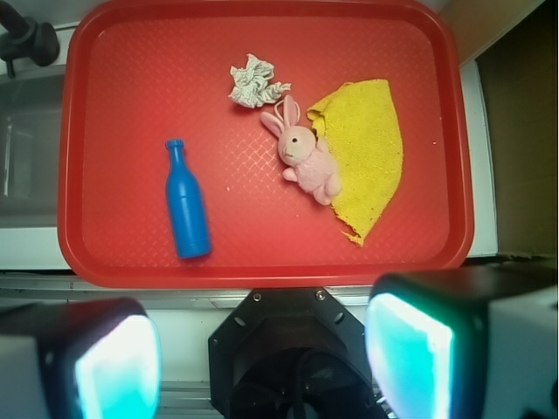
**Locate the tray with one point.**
[132, 78]

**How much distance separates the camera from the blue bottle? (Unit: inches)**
about 10.1 in

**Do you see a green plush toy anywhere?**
nope

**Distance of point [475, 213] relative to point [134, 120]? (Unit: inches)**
about 14.5 in

